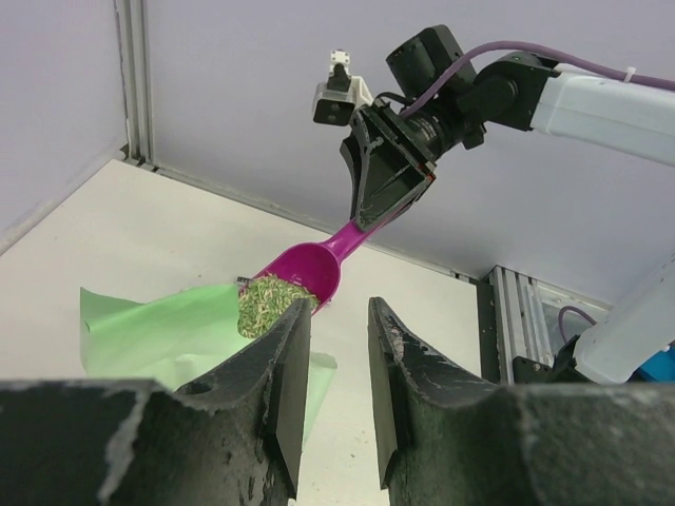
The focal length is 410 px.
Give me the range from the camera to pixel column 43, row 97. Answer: 0.526 m
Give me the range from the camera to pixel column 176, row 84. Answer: 0.685 m
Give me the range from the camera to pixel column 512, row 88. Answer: 0.372 m
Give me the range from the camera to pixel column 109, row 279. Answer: 0.560 m
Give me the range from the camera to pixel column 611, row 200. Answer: 0.686 m
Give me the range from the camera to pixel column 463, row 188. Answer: 0.721 m
